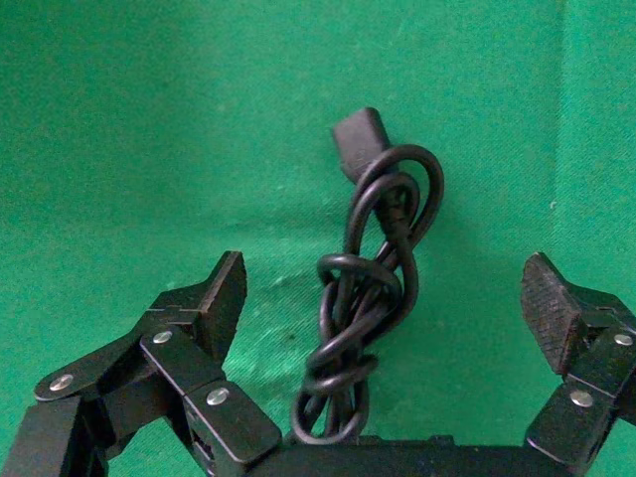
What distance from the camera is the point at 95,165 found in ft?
0.72

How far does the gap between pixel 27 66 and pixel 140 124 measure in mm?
58

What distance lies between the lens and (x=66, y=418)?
0.09 metres

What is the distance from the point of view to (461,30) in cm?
19.9

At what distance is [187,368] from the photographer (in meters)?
0.10

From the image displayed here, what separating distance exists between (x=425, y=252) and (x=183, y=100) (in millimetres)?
138

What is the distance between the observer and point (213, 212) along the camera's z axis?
0.22m

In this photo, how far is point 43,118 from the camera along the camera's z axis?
218 millimetres

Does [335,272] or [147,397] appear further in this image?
[335,272]

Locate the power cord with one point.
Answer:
(369, 287)

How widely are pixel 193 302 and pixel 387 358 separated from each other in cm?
12.4

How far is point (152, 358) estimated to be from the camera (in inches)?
4.02

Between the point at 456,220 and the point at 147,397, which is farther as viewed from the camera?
the point at 456,220

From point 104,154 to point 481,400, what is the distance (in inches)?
8.88

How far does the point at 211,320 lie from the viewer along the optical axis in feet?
0.41

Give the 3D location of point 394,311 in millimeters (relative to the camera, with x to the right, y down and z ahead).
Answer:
(34, 33, 192)

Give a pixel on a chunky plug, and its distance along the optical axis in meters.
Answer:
[361, 140], 0.188 meters

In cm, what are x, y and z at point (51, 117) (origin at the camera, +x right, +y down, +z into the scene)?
(-12.7, -5.8, 21.8)
